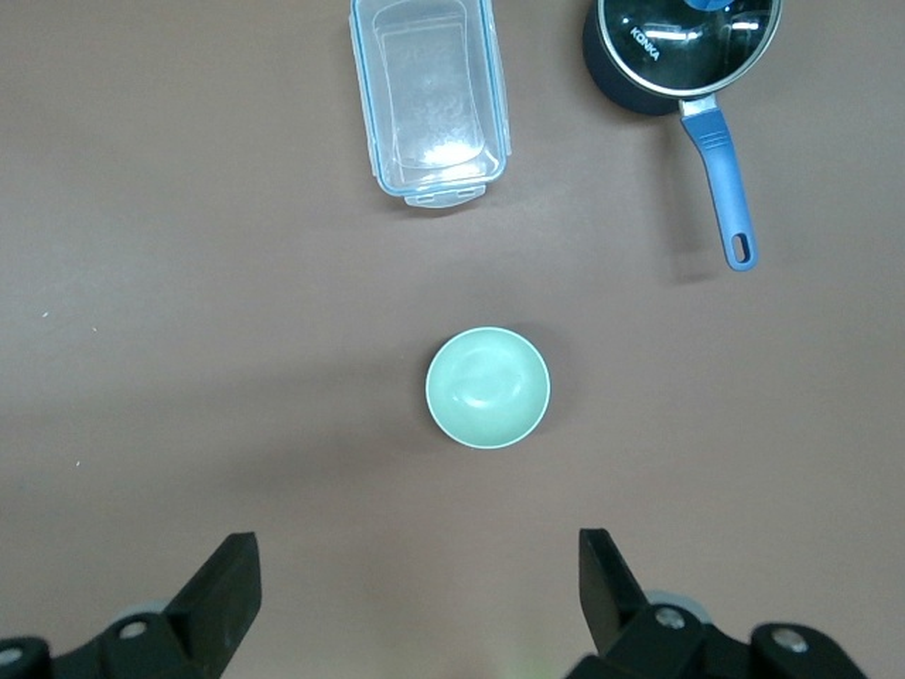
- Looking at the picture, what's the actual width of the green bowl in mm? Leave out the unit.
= 137
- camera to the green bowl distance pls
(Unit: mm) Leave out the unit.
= 635
